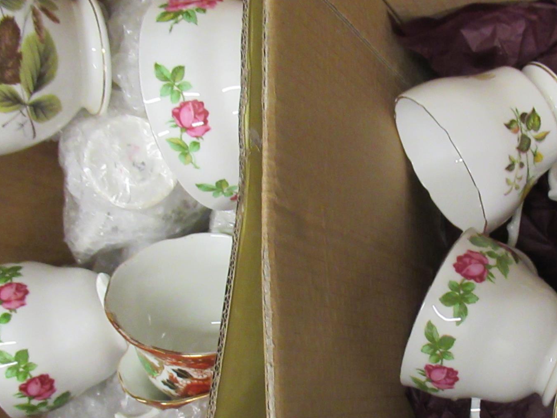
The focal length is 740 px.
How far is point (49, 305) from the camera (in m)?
0.381
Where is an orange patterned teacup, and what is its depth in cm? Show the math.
Position in the image: (173, 310)
Endpoints: (168, 395), (177, 239)
Span in the image = sqrt((177 - 168)^2 + (395 - 239)^2) = 156 px
Real span ≈ 8.4 cm
Distance = focal length * real span / span in the image = 740 * 8.4 / 156 = 39.8 cm
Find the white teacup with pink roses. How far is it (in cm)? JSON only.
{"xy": [195, 90], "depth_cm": 32.9}
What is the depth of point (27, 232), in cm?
43.2
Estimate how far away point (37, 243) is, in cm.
43.9
